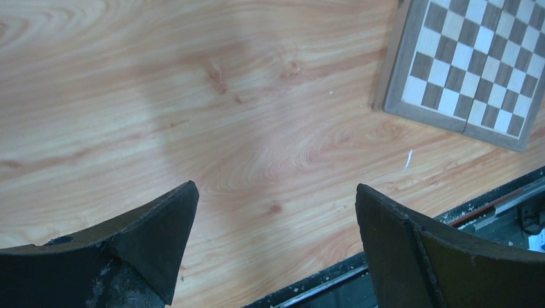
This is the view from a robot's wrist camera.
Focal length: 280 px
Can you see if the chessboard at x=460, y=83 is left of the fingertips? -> no
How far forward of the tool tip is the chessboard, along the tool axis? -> 9.2in
